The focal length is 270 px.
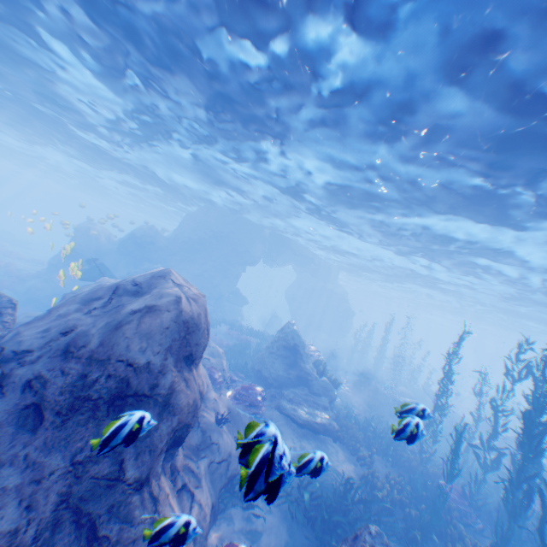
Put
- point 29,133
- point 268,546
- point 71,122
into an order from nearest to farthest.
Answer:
point 268,546 < point 71,122 < point 29,133

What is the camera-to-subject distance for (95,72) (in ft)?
40.0

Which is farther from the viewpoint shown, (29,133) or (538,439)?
(29,133)

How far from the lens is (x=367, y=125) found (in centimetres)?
967

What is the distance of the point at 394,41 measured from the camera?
260 inches

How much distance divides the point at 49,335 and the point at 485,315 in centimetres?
4792

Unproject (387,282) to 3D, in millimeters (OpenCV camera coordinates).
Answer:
(16192, 1274, 38812)

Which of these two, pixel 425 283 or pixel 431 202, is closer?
pixel 431 202

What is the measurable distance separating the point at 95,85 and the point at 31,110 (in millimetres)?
11104

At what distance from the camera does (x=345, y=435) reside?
40.9ft

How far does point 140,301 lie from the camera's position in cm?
574

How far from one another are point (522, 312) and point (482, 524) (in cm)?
2664

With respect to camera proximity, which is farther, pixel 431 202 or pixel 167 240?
pixel 167 240

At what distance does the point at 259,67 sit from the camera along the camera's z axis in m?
8.77

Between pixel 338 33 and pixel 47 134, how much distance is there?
2838 cm

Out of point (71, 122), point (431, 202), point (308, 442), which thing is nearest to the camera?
point (308, 442)

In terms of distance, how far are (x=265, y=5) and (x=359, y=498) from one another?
14.7 metres

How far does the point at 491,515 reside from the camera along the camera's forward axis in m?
10.4

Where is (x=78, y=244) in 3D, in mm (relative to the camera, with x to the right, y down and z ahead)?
(-17840, -2616, 24984)

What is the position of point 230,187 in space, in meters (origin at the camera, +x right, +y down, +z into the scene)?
(-3.38, -6.73, 21.44)

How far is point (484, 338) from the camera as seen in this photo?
72.0 m

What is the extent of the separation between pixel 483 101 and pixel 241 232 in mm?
25272

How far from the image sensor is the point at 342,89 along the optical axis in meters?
8.52
